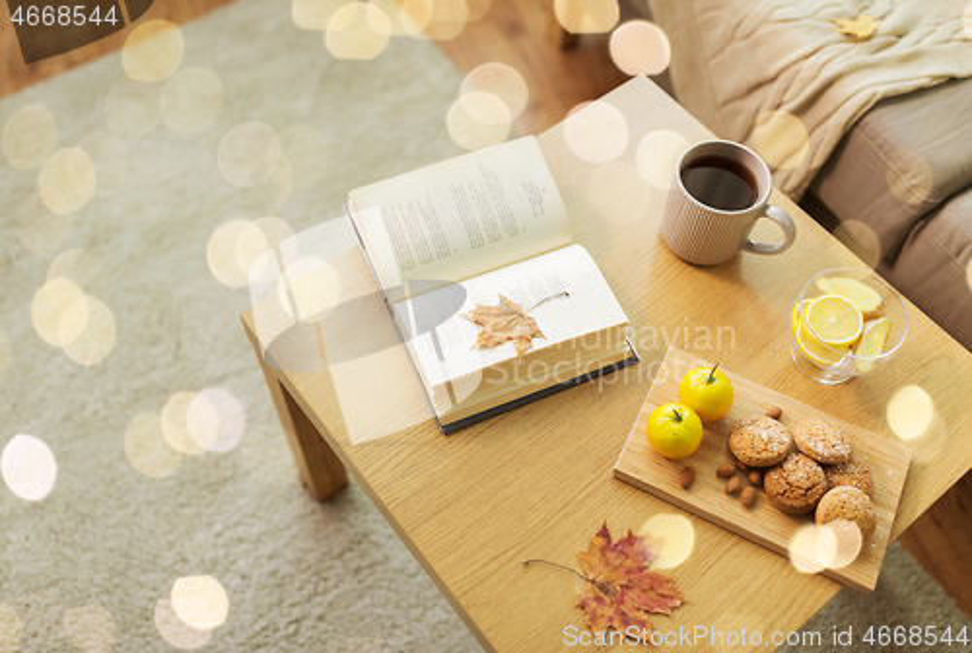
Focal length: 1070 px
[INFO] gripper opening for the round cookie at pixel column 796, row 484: 4.9 centimetres.
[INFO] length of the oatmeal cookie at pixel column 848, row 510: 4.5 centimetres.
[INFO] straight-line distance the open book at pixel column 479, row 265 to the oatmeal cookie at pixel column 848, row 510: 35.9 centimetres.
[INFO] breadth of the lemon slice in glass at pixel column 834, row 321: 4.9 centimetres.
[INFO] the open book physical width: 22.4 centimetres.
